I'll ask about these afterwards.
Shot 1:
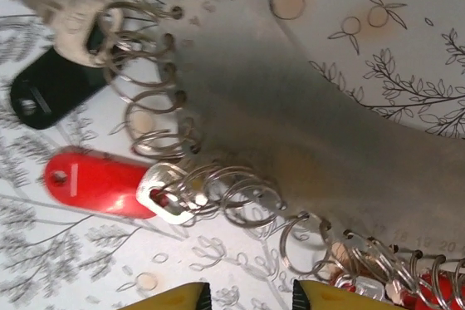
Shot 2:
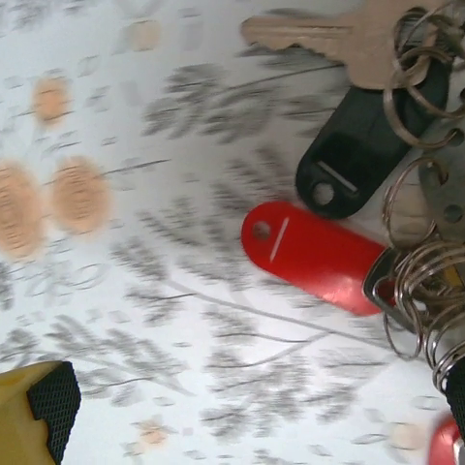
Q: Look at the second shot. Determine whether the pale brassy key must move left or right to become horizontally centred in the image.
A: left
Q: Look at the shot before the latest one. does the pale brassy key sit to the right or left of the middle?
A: left
